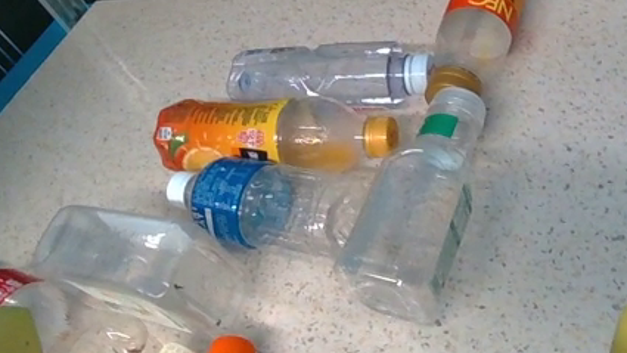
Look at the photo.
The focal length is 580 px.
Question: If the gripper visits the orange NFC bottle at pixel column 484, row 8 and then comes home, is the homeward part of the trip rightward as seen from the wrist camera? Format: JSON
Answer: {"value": "no"}

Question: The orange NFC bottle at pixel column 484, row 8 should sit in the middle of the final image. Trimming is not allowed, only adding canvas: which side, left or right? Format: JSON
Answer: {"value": "right"}

